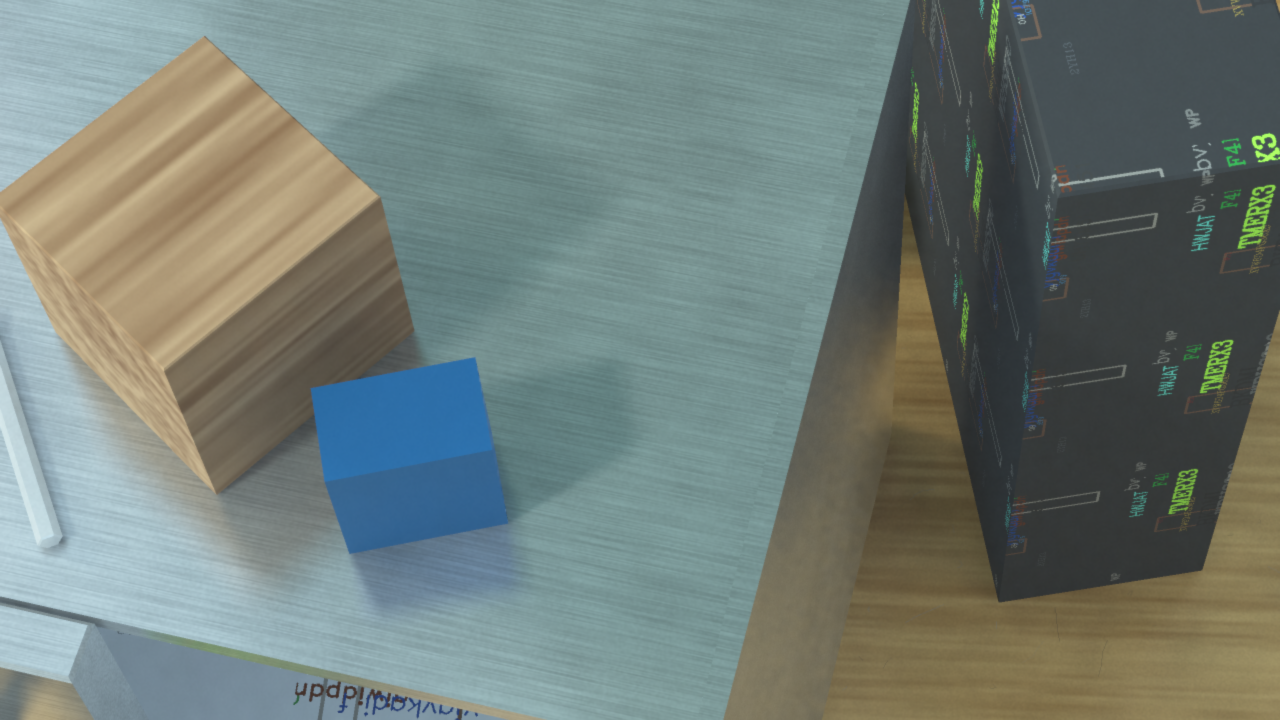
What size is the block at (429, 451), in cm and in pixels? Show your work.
Actual size ≈ 3.5 cm
Edges: (323, 472), (492, 440)
Size in pixels = √((492 − 323)² + (472 − 440)²) = 172 px
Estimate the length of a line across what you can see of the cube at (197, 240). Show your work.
Actual size ≈ 7.4 cm
Edges: (96, 118), (319, 386)
Size in pixels = √((319 − 96)² + (386 − 118)²) = 349 px
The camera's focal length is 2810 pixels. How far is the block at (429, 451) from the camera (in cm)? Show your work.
Depth = focal length × actual size ÷ size in pixels = 2810 × 3.5 ÷ 172 = 57.2 cm
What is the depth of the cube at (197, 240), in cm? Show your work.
Depth = focal length × actual size ÷ size in pixels = 2810 × 7.4 ÷ 349 = 59.6 cm
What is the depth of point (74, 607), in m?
0.60
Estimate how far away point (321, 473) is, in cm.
61.0
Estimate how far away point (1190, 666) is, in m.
0.83
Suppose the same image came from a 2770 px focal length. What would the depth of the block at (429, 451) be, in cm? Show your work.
Depth = focal length × actual size ÷ size in pixels = 2770 × 3.5 ÷ 172 = 56.4 cm
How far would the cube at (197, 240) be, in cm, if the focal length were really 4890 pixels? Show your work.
Depth = focal length × actual size ÷ size in pixels = 4890 × 7.4 ÷ 349 = 103.7 cm
